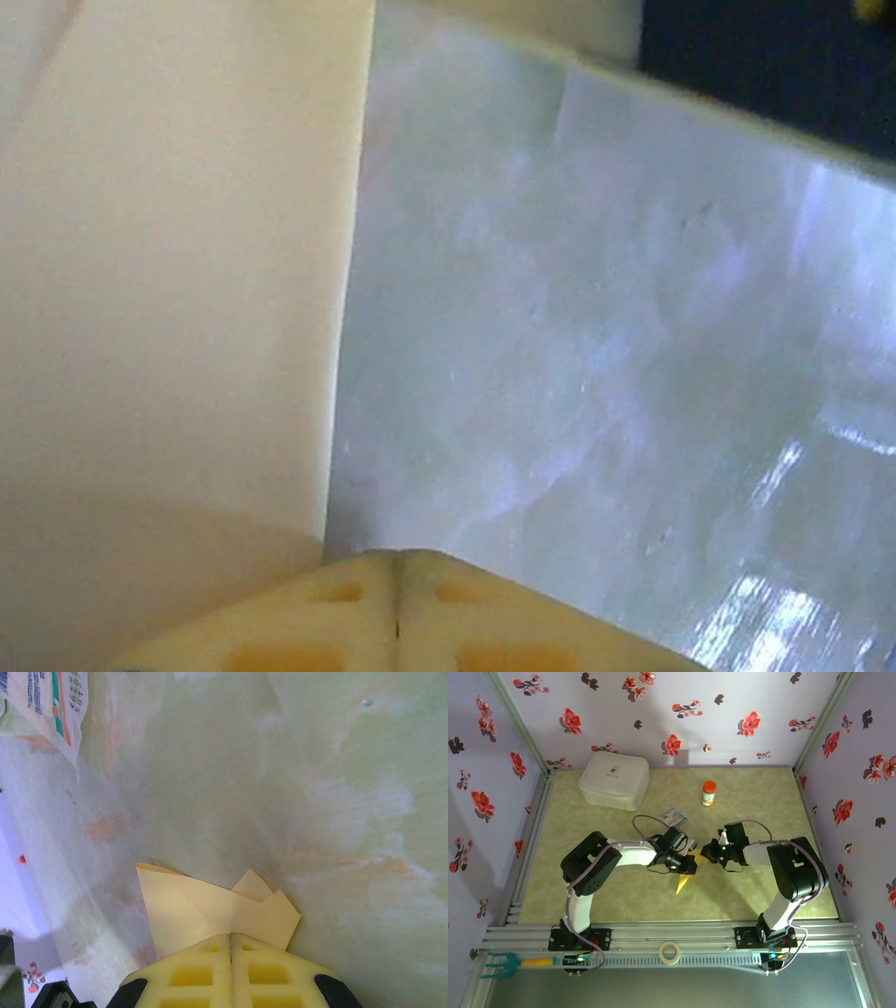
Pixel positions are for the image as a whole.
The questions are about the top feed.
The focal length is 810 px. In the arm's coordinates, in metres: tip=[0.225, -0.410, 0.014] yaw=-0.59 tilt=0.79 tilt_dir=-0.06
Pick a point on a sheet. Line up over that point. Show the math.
Sheet: at (104, 315)
Spot straight below the gripper: (391, 539)
Gap right in the picture ~ -0.034 m
Gap up in the picture ~ 0.030 m
Picture right, in the arm's axes = (cos(yaw), sin(yaw)) = (cos(-0.59), sin(-0.59)) = (0.831, -0.556)
Picture up, in the arm's axes = (-sin(yaw), cos(yaw)) = (0.556, 0.831)
Move = gap right * picture right + gap up * picture up = -0.034 * (0.831, -0.556) + 0.030 * (0.556, 0.831) = (-0.012, 0.044) m
New position = tip + move = (0.225, -0.410) + (-0.012, 0.044) = (0.213, -0.366) m
Length of the move = sqrt((-0.012)**2 + 0.044**2) = 0.046 m
Lined up to begin with (within 0.02 m)? 0.046 >= 0.02, so no
